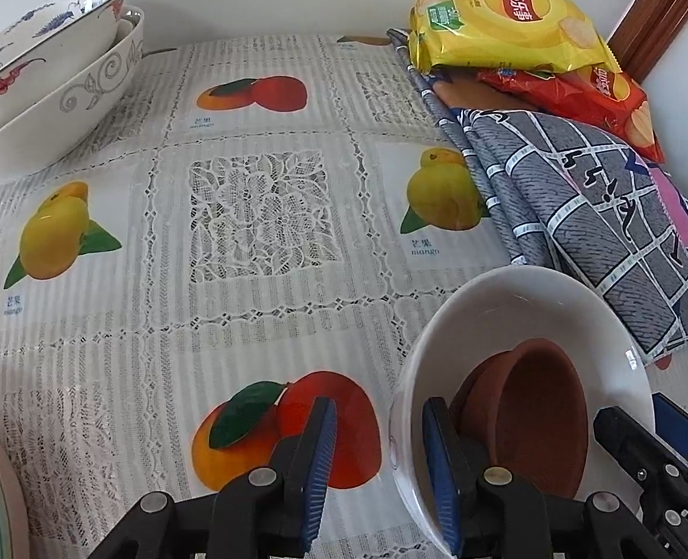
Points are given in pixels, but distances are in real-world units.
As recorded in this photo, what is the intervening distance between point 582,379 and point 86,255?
10.24 inches

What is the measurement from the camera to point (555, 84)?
0.260 meters

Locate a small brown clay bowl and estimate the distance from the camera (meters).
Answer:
(533, 413), 0.121 meters

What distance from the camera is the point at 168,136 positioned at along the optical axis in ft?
0.700

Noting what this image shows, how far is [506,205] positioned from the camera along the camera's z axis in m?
0.195

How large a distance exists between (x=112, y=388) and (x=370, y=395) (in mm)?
122

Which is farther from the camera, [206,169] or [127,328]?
[206,169]

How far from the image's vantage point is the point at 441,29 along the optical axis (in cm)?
23.8

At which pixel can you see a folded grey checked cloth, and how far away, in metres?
(591,211), 0.159 metres

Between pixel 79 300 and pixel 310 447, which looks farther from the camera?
pixel 79 300

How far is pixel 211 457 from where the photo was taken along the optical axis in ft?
0.441

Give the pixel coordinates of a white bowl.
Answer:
[515,306]

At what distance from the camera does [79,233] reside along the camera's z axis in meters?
0.170

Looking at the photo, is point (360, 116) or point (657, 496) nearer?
point (657, 496)

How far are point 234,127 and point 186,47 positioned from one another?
162mm

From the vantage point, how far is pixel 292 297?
6.85 inches

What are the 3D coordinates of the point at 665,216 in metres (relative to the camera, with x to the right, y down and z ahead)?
(0.263, -0.062, 0.212)

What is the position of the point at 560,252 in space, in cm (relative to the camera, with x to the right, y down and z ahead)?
(11.4, -1.7, 17.0)

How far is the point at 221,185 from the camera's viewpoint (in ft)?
0.651

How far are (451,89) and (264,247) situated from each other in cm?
21.1
